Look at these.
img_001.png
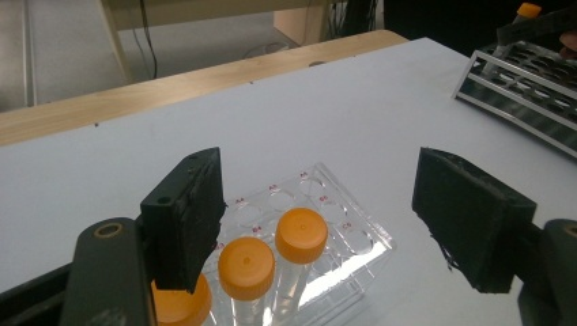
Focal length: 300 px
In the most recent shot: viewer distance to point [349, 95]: 418 mm
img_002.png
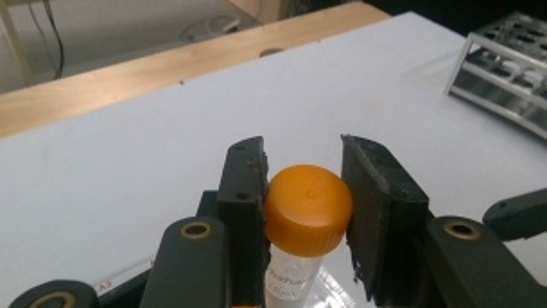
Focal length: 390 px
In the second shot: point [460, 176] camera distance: 351 mm
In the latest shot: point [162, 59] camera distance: 488 mm
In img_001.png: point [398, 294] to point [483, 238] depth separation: 153 mm
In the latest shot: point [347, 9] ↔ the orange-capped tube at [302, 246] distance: 627 mm
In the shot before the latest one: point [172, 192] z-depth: 72 mm
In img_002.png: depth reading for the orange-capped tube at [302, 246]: 94 mm
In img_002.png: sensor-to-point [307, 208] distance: 95 mm
